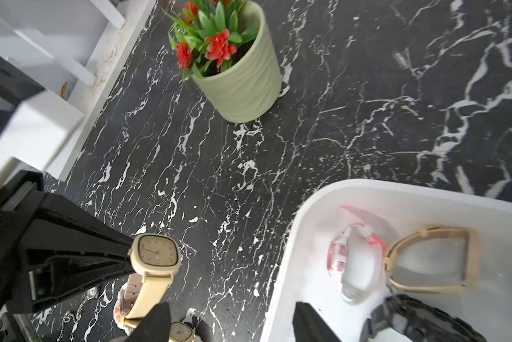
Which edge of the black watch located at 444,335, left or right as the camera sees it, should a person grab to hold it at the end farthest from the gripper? right
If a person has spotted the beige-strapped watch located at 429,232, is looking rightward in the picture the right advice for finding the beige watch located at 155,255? no
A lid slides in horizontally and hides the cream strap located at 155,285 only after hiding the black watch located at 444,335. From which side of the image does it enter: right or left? right
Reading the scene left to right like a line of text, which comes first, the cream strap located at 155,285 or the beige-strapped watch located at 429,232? the cream strap
